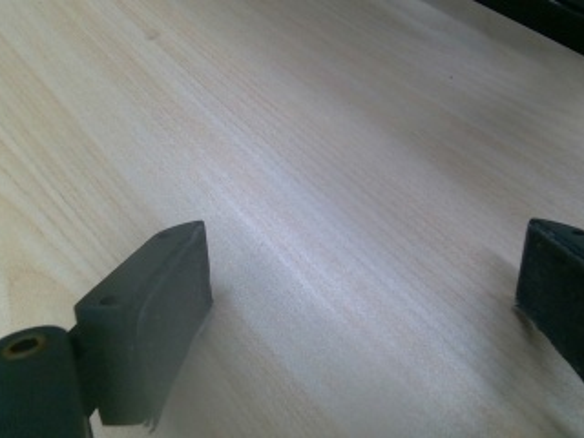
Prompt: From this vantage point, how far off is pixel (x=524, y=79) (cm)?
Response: It's about 13.2 centimeters away.

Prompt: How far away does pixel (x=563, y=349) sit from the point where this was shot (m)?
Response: It's roughly 0.071 meters from the lens.

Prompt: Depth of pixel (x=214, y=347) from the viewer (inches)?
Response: Its depth is about 3.9 inches.

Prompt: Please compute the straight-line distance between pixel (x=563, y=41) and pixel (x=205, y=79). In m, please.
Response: About 0.133 meters apart.

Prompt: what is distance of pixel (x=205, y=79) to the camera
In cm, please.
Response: Close to 14.6 centimeters.

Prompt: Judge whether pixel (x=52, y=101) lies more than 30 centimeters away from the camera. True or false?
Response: False.

